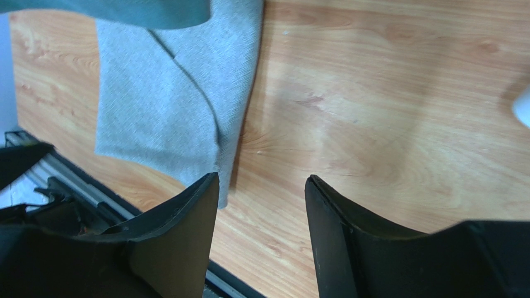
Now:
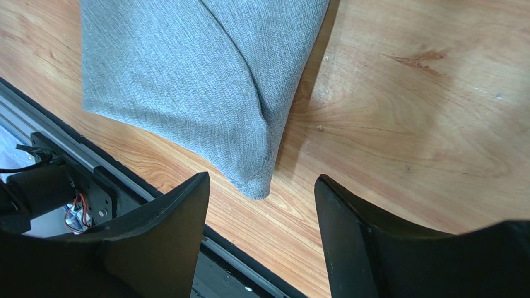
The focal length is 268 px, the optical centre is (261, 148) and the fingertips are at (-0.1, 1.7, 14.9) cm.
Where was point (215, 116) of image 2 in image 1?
[193, 149]
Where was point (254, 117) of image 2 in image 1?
[214, 146]
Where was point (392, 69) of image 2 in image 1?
[296, 109]
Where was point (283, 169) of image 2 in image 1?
[238, 186]
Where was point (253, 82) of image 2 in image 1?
[215, 123]
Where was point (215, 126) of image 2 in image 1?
[192, 156]
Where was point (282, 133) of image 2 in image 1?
[234, 158]
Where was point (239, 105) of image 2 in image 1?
[207, 139]
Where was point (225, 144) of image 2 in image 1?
[197, 169]
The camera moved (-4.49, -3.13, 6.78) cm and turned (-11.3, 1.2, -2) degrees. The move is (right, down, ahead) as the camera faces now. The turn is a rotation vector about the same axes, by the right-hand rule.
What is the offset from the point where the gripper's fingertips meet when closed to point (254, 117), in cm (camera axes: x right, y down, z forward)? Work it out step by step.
Same point in image 1: (214, 146)
Lens distortion: small
Without the rotation = (214, 146) rotated by (11.3, -1.2, 2) degrees = (208, 90)
Parallax in x = 208 - 254 = -46 px
Pixels from centre = 208 - 261 = -53 px
Depth = (focal length * move right - pixels from centre * move ahead) / parallax = (268 * (-4.49) - (-53) * 6.78) / (-46) = (-1203.32 - (-359.34)) / (-46) = -843.98 / (-46) = 18.3 cm
Right of the camera = (x - centre x) * depth / focal length = (254 - 261) * 18.3 / 268 = -0.5 cm
Down from the camera = (y - centre y) * depth / focal length = (117 - 148) * 18.3 / 268 = -2.1 cm
Offset = (right, down, depth) - fingertips = (-0.5, -2.1, 18.3) - (-0.1, 1.7, 14.9) = (-0.4, -3.8, 3.4) cm
Between the fingers? no
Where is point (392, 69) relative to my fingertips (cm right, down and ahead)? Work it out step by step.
Same point in image 1: (296, 109)
Lens distortion: small
Without the rotation = (296, 109) rotated by (11.3, -1.2, 2) degrees = (294, 54)
Parallax in x = 294 - 392 = -98 px
Pixels from centre = 294 - 261 = 33 px
Depth = (focal length * move right - pixels from centre * move ahead) / parallax = (268 * (-4.49) - 33 * 6.78) / (-98) = (-1203.32 - 223.74) / (-98) = -1427.06 / (-98) = 14.6 cm
Right of the camera = (x - centre x) * depth / focal length = (392 - 261) * 14.6 / 268 = 7.1 cm
Down from the camera = (y - centre y) * depth / focal length = (69 - 148) * 14.6 / 268 = -4.3 cm
Offset = (right, down, depth) - fingertips = (7.1, -4.3, 14.6) - (-0.1, 1.7, 14.9) = (7.2, -6.0, -0.3) cm
Between the fingers? no
